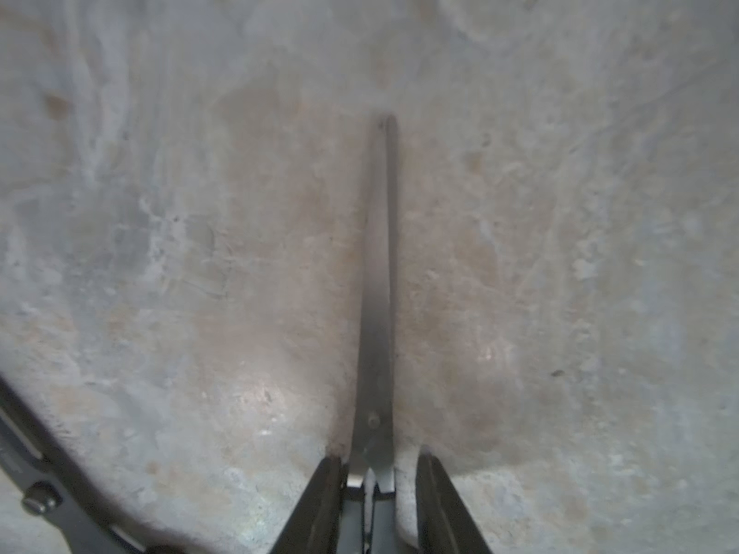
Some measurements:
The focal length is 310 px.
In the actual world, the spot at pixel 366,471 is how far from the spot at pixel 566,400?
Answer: 60 mm
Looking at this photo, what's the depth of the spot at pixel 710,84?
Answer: 62 mm
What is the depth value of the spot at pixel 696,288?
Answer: 74 mm
